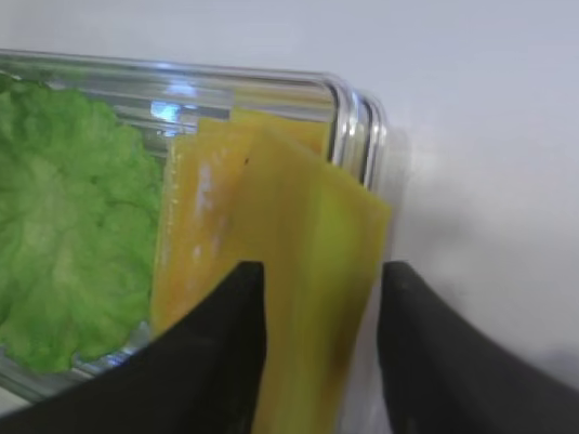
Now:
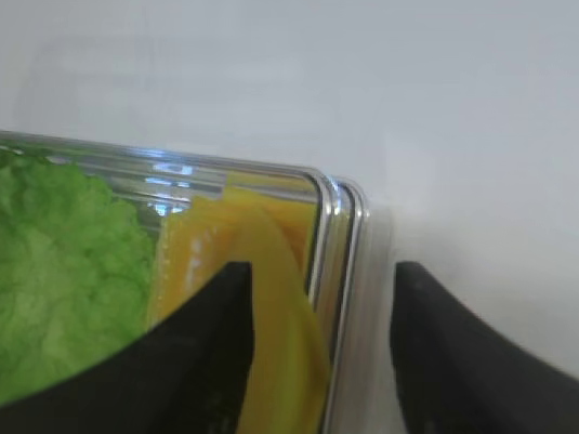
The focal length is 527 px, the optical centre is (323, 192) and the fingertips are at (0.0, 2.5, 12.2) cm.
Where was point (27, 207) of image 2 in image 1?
[29, 134]
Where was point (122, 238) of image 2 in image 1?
[129, 164]
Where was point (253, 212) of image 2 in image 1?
[264, 135]
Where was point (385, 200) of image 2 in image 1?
[400, 122]
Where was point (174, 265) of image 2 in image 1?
[183, 190]
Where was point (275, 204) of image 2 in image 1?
[286, 126]
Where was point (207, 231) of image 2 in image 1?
[215, 153]
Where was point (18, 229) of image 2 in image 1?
[21, 157]
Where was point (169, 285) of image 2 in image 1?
[178, 210]
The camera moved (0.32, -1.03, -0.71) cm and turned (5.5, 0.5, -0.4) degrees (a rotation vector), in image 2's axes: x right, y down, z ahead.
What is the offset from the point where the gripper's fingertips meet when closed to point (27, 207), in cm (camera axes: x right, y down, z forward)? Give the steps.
Match in image 1: (29, 134)
Lens distortion: small
Without the rotation = (29, 134) rotated by (-5.5, -0.5, 0.4) degrees = (25, 183)
Shift in y = 183 − 207 = -24 px
Pixels from centre = 183 − 192 = -9 px
Depth = (focal length × move down − pixels from centre × move ahead) / shift = (527 × (-1.03) − (-9) × (-0.71)) / (-24) = (-542.81 − 6.39) / (-24) = -549.2 / (-24) = 22.9 cm
Right of the camera ≈ -12.7 cm
Down from the camera ≈ 0.6 cm
Offset = (right, down, depth) − fingertips = (-12.7, 0.6, 22.9) − (0.0, 2.5, 12.2) = (-12.7, -1.9, 10.7) cm
Is that point where the fingertips would close? no
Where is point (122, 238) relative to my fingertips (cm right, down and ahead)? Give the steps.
Match in image 1: (129, 164)
Lens distortion: small
Without the rotation = (129, 164) rotated by (-5.5, -0.5, 0.4) degrees = (124, 213)
Shift in y = 213 − 238 = -25 px
Pixels from centre = 213 − 192 = 21 px
Depth = (focal length × move down − pixels from centre × move ahead) / shift = (527 × (-1.03) − 21 × (-0.71)) / (-25) = (-542.81 − (-14.91)) / (-25) = -527.9 / (-25) = 21.1 cm
Right of the camera = (x − centre x) × depth / focal length = (122 − 323) × 21.1 / 527 = -8.0 cm
Down from the camera = (y − centre y) × depth / focal length = (238 − 192) × 21.1 / 527 = 1.8 cm
Offset = (right, down, depth) − fingertips = (-8.0, 1.8, 21.1) − (0.0, 2.5, 12.2) = (-8.0, -0.7, 8.9) cm
Is that point where the fingertips would close? no
